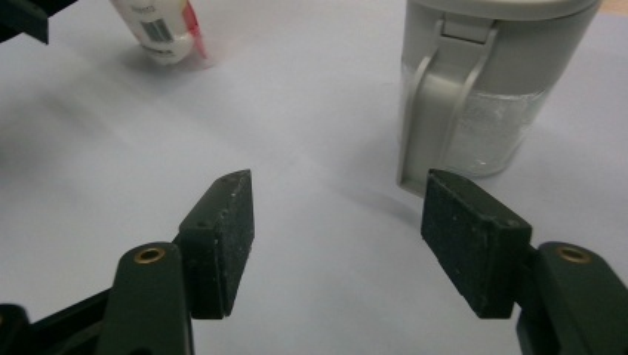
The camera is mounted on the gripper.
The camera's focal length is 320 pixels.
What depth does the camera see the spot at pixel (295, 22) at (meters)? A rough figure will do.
Maybe 0.33 meters.

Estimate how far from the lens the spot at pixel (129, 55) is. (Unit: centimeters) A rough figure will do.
I'd say 35 centimeters.

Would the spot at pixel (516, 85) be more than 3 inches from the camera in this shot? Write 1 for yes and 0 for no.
1

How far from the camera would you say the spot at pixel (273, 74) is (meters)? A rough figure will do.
About 0.29 meters from the camera.

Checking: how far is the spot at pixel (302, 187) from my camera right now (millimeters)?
About 215 millimeters from the camera.

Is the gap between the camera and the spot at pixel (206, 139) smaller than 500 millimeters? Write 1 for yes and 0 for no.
1

